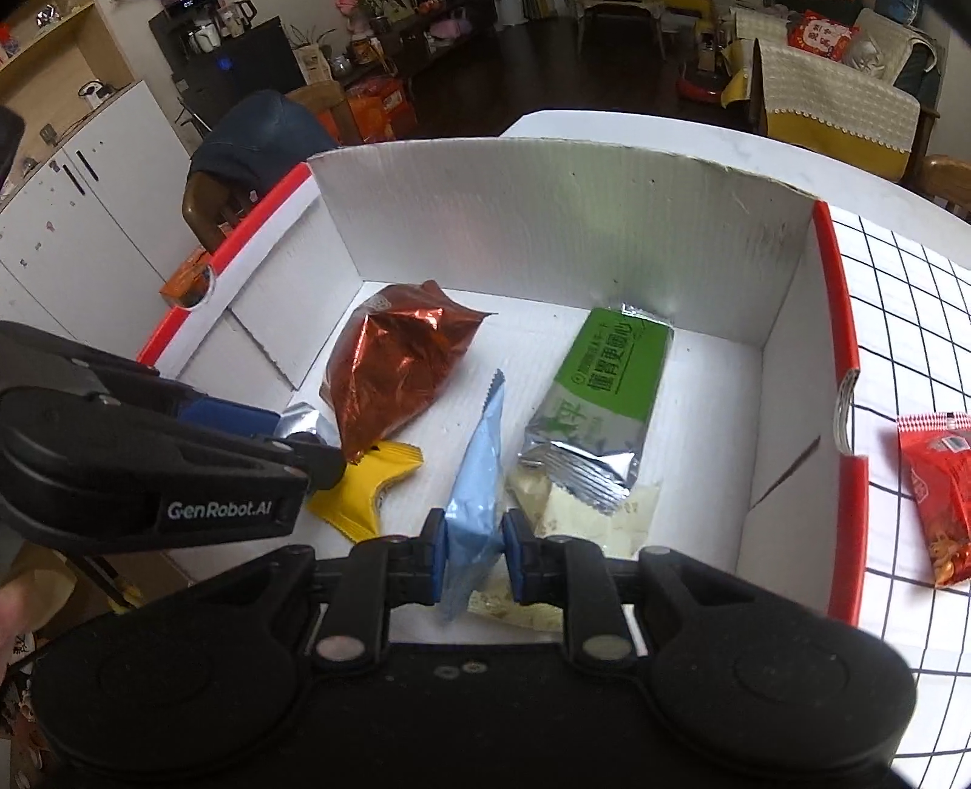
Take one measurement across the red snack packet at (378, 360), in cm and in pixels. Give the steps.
Physical size: about 5.9 cm
Edges: (339, 335), (435, 398)
Size in pixels = sqrt((435 - 339)^2 + (398 - 335)^2) = 115 px
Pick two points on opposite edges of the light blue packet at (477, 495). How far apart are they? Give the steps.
Physical size: about 1.5 cm
Edges: (451, 494), (498, 497)
Size in pixels = sqrt((498 - 451)^2 + (497 - 494)^2) = 47 px
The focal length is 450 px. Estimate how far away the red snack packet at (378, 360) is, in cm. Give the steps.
Depth = focal length * physical size / size in pixels = 450 * 5.9 / 115 = 23.1 cm
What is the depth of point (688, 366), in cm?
22.5
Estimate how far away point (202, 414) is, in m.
0.16
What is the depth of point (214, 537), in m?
0.09
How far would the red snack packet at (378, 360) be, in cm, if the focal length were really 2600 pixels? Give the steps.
Depth = focal length * physical size / size in pixels = 2600 * 5.9 / 115 = 133.4 cm
